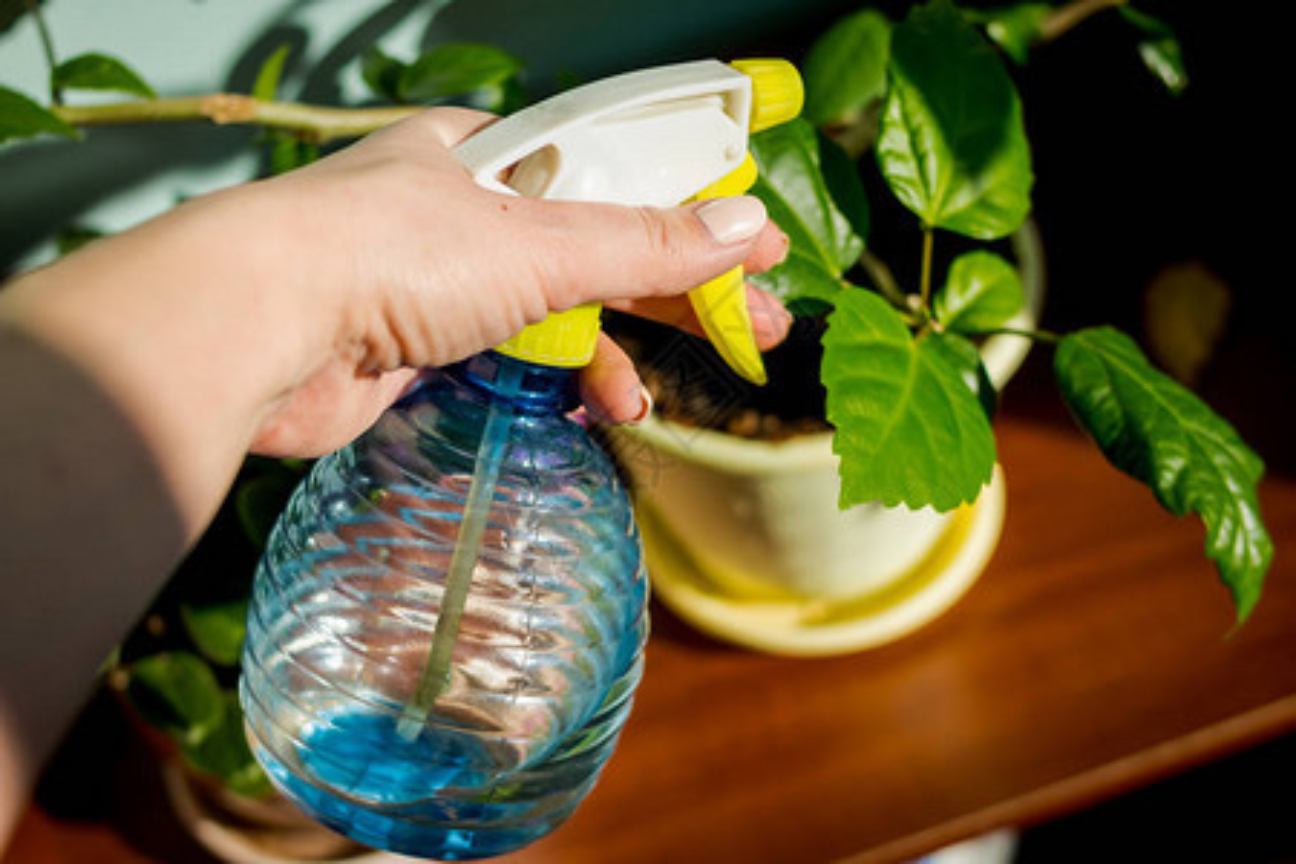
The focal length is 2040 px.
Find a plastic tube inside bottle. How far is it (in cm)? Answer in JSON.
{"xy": [465, 554], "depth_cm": 57.8}
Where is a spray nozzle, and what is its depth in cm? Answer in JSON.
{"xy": [640, 168], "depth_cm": 51.3}
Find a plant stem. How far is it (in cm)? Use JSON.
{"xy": [240, 113], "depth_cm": 65.7}
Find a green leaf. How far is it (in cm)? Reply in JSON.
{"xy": [1170, 450], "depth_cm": 59.6}
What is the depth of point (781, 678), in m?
0.761
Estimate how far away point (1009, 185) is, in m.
0.634
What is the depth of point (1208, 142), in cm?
86.0
